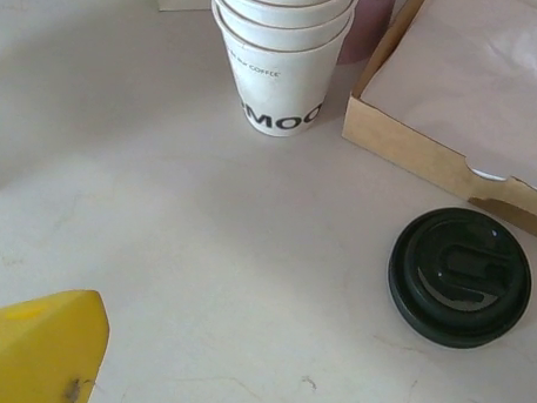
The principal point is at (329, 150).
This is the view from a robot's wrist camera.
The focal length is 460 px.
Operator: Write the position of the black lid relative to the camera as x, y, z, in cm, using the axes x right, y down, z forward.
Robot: (8.2, 7.7, 28.5)
